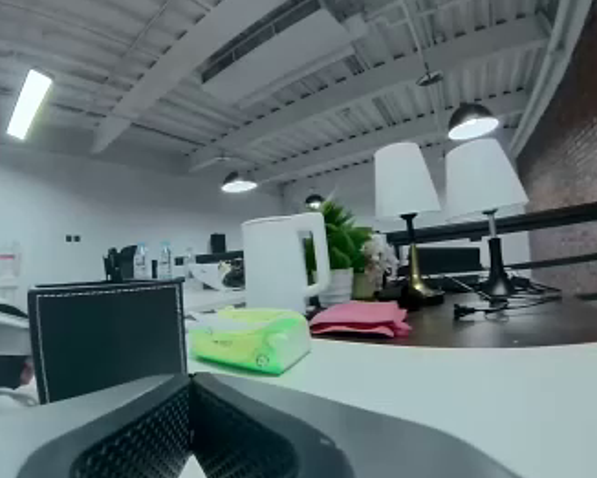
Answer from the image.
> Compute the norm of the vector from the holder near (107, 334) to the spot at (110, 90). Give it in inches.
A string stretched from the holder near (107, 334) to the spot at (110, 90) would measure 144.0 in.
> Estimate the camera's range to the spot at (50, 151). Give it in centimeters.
Relative to the camera, the spot at (50, 151) sits at a depth of 262.8 cm.
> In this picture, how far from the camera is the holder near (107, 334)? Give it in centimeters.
In camera coordinates, the holder near (107, 334) has a depth of 11.4 cm.
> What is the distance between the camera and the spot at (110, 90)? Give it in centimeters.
The spot at (110, 90) appears at a camera distance of 252.6 cm.
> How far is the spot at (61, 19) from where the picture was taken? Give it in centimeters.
From the lens, the spot at (61, 19) is about 138.5 cm away.
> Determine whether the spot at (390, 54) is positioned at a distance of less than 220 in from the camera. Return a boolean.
True
